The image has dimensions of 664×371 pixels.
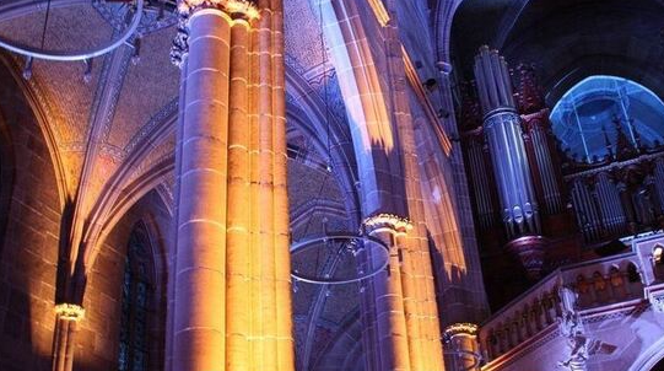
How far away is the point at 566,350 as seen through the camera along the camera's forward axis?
12907mm

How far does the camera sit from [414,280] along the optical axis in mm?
11066

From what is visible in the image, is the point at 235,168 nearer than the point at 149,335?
Yes

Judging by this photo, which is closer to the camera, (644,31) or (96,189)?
(96,189)

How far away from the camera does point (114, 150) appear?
16530mm

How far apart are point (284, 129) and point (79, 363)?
9.70 meters

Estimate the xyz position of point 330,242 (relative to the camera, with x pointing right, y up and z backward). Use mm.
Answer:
(-26, -1218, -17983)

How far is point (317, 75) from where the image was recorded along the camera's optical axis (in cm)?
1510

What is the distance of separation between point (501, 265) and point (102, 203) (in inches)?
323

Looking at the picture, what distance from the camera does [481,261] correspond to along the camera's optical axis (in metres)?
17.9

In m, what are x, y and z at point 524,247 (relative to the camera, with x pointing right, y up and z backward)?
(3.97, -1.28, -17.31)

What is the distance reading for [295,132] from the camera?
58.6 feet

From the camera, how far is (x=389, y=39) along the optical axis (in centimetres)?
1339

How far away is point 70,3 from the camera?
13.8 metres

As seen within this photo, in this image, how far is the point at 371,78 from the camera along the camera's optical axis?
1247 centimetres

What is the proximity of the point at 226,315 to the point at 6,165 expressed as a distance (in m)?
9.85

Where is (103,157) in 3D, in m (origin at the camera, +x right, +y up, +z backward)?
(-4.44, 0.54, -16.46)

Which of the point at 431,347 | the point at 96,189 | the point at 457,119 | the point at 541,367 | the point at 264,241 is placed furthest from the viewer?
the point at 457,119

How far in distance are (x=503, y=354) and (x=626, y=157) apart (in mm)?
7319

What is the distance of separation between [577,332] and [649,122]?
507 inches

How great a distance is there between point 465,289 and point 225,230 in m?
9.30

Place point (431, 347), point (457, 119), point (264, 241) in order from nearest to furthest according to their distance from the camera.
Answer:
point (264, 241) < point (431, 347) < point (457, 119)

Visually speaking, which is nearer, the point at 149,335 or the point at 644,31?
the point at 149,335
